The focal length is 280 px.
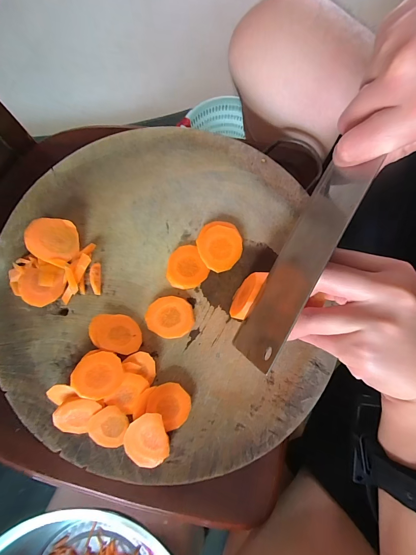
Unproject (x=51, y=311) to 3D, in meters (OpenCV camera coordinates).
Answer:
(-0.150, 0.033, 0.271)

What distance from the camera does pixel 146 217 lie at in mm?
292

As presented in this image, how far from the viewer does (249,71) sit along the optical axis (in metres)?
0.338

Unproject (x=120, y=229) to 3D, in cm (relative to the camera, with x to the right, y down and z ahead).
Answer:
(-8.9, -4.8, 28.8)

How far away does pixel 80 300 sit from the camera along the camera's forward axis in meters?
0.273

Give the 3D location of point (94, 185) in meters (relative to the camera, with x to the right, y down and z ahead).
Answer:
(-0.118, -0.096, 0.293)

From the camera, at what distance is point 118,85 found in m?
1.013

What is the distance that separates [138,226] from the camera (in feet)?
0.951

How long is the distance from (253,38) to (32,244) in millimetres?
331

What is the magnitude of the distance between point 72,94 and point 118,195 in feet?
3.151

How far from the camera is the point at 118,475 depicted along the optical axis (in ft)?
0.815

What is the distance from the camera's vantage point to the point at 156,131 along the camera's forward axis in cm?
30.4

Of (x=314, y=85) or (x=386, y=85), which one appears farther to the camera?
(x=314, y=85)

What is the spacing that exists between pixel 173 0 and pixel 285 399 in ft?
4.658

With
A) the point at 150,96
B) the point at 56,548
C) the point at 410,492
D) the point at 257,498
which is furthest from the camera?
the point at 150,96

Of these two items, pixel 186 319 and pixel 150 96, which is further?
pixel 150 96

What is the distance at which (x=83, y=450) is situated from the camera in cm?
25.1

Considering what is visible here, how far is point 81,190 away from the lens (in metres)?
0.291

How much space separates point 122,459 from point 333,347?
8.08 inches

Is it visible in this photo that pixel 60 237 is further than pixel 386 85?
Yes

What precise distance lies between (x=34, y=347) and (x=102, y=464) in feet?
0.403

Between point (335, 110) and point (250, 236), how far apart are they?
17.6 cm

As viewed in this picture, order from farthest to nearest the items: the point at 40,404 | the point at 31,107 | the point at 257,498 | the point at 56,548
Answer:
the point at 31,107
the point at 56,548
the point at 257,498
the point at 40,404
